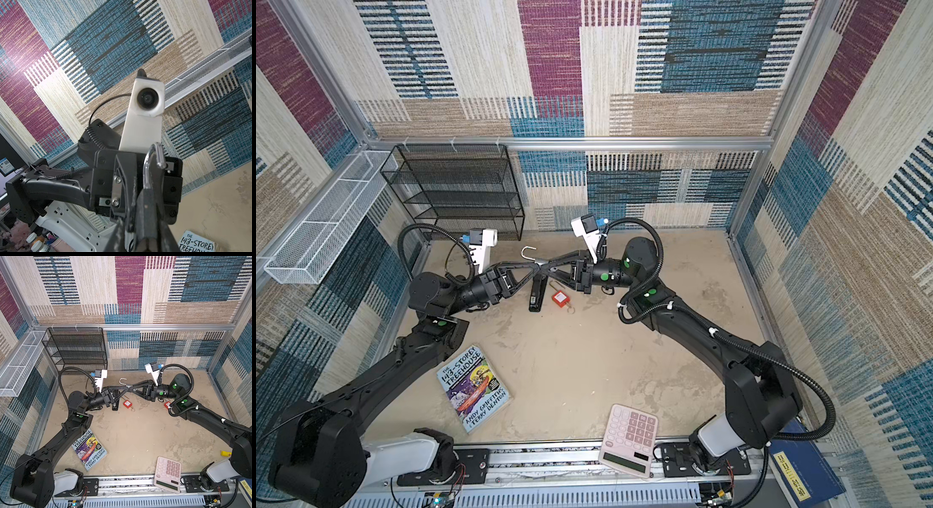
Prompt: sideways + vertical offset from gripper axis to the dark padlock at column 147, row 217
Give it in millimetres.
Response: Right: 4 mm / up: 14 mm

